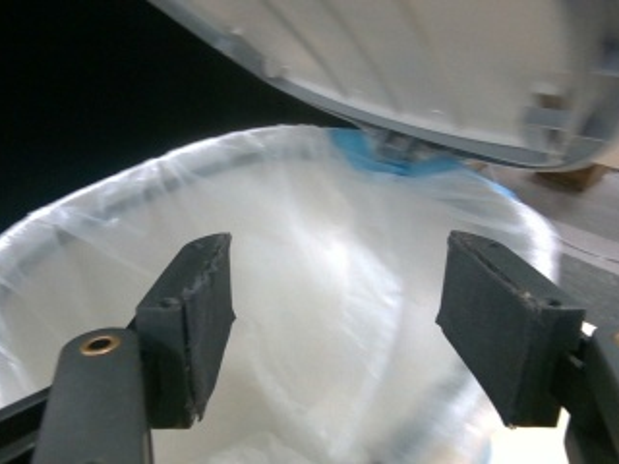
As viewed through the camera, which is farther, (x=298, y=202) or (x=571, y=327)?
(x=298, y=202)

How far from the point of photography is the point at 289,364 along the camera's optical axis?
0.317 metres

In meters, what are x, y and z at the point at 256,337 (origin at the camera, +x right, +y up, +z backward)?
(-0.040, -0.078, -0.311)

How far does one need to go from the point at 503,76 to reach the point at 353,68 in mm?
74

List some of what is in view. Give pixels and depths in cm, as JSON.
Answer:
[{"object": "translucent bag", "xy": [316, 290], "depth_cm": 30.0}]

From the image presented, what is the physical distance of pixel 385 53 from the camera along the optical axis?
0.157 meters

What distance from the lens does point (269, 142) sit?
25.0 cm

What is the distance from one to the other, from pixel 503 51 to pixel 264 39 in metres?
0.120

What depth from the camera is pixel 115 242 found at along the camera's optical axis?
8.34 inches

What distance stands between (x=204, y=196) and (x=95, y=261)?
0.069 metres

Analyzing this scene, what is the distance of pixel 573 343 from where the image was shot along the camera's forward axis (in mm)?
71

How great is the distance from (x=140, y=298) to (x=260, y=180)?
0.097 metres

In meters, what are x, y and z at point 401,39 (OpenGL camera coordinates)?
(0.031, 0.065, -0.142)

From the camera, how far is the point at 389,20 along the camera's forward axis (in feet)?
0.442

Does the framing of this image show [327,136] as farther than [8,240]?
Yes

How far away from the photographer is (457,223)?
191 millimetres

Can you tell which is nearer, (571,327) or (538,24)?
(571,327)

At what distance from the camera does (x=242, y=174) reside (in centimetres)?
25.2
